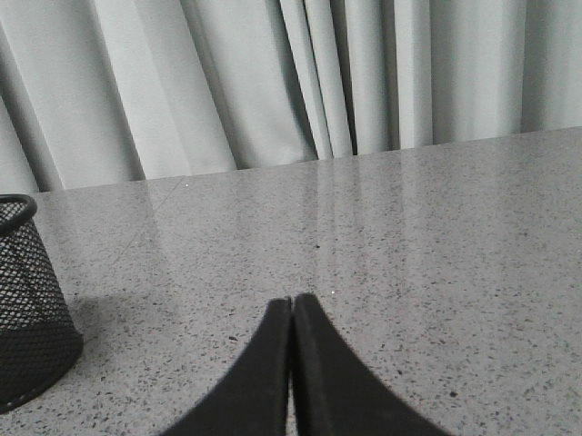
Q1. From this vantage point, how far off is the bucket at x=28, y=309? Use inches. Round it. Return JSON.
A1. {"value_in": 10}

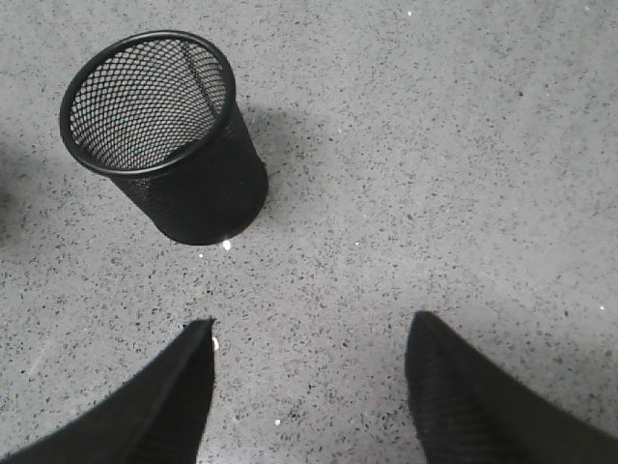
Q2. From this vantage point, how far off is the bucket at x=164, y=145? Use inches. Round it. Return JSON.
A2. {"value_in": 13}

